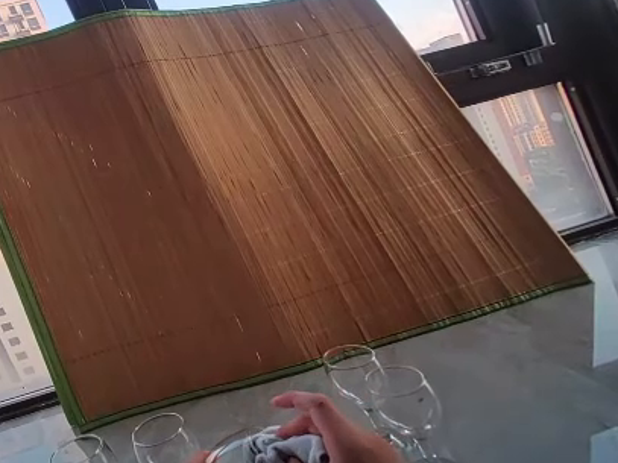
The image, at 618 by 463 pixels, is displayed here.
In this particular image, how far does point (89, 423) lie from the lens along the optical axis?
2.239ft

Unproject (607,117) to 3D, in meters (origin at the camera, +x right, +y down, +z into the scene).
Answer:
(0.574, -0.313, 1.121)

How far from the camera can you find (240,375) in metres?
0.73

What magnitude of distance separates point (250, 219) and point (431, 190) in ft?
1.08

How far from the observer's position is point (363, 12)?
0.92 m

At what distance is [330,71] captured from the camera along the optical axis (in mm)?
873

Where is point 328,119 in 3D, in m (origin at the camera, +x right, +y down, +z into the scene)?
(0.031, -0.265, 0.851)

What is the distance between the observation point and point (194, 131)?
2.392 feet

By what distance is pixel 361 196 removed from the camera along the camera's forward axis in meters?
0.84

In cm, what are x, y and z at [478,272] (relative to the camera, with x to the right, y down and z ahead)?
(25.9, 8.1, 88.3)

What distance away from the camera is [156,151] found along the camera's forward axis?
70.1 centimetres

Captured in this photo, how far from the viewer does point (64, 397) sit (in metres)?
0.69

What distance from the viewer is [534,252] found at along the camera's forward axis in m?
0.92

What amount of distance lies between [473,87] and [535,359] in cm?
63.9

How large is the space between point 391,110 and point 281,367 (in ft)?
2.00
